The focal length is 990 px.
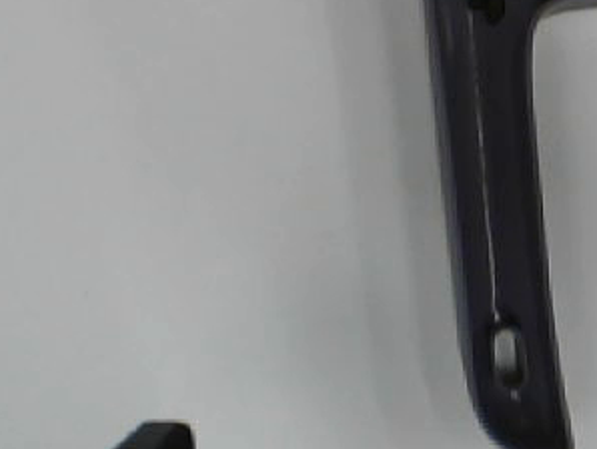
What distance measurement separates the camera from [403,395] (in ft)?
1.07

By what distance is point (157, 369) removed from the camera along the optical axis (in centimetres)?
33.1

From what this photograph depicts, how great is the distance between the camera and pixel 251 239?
32.9cm

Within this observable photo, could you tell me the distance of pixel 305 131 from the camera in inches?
12.91

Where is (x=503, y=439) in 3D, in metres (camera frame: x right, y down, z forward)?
(0.066, 0.069, 0.312)

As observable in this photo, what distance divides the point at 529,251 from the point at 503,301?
0.060 ft

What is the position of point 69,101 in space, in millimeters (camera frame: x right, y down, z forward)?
(-73, -40, 332)

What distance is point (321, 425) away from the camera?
1.073ft

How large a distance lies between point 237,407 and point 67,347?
5.8 centimetres

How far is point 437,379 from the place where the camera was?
32.5 centimetres

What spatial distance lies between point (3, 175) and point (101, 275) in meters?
0.04

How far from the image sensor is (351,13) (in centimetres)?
32.7

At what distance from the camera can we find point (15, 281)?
13.13 inches

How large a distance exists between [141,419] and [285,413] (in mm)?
46

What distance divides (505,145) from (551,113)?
0.02 metres

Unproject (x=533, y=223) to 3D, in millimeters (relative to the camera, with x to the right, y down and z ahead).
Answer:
(76, 0, 315)

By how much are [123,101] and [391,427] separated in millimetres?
138

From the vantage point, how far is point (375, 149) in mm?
327
